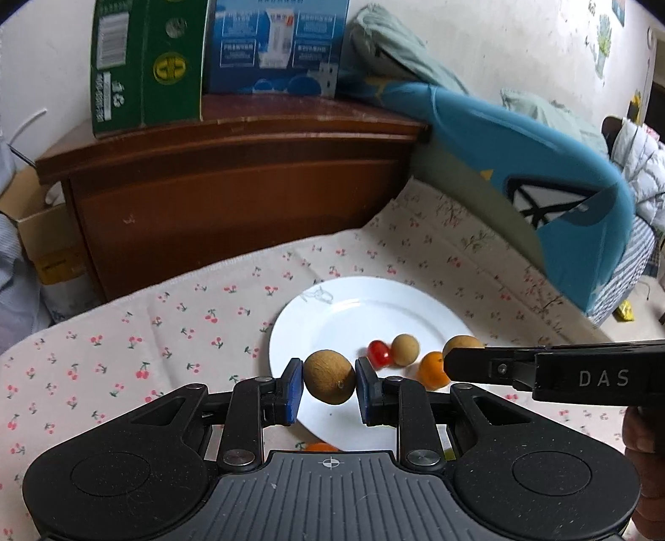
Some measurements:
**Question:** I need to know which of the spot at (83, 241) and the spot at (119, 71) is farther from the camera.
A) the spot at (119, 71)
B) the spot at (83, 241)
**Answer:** B

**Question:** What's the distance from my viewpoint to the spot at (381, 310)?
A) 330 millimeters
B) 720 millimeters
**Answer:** A

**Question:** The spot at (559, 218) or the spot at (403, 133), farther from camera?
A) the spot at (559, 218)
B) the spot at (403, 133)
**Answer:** B

